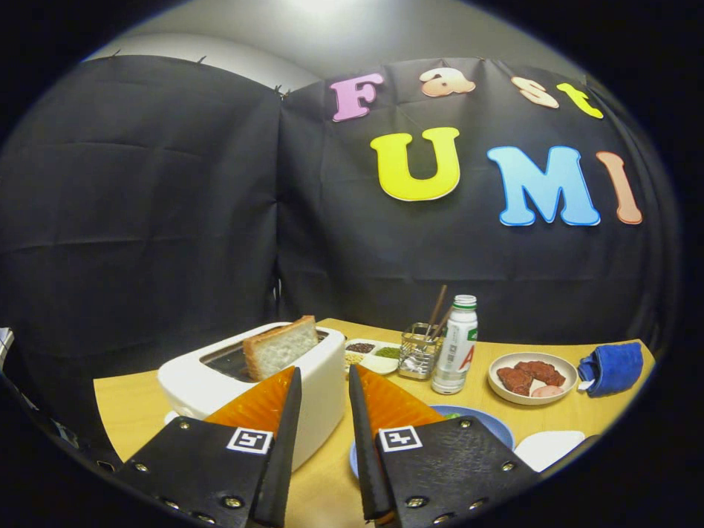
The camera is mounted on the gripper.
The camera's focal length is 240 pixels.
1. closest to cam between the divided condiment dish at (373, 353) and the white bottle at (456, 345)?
The white bottle.
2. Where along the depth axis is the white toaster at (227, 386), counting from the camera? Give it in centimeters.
Around 14 centimeters.
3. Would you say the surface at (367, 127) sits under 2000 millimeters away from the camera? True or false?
True.
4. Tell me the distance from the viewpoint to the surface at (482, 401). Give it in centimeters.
Around 30 centimeters.
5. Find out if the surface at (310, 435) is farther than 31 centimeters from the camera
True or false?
False.
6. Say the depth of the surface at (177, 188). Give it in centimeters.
Around 60 centimeters.
